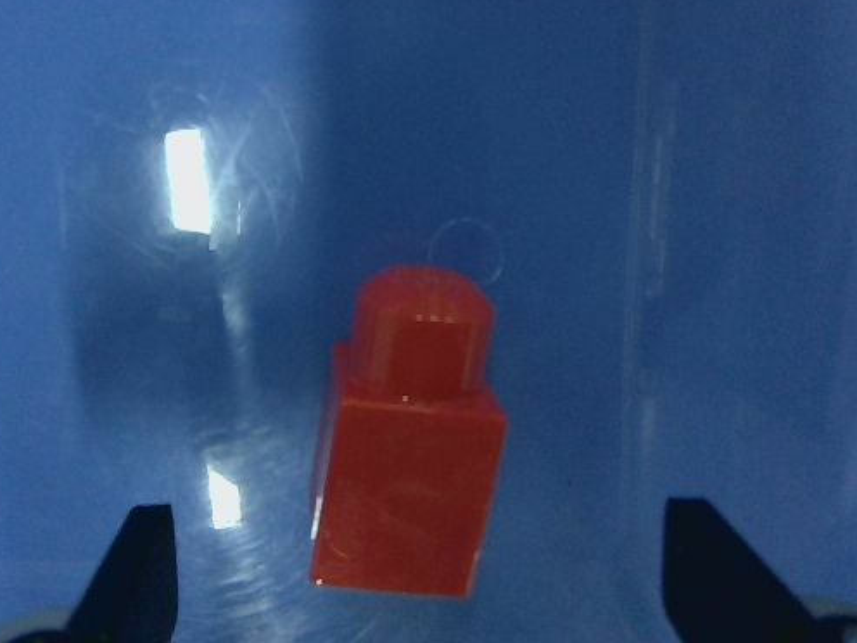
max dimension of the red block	0.060 m
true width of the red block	0.031 m
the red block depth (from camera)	0.140 m
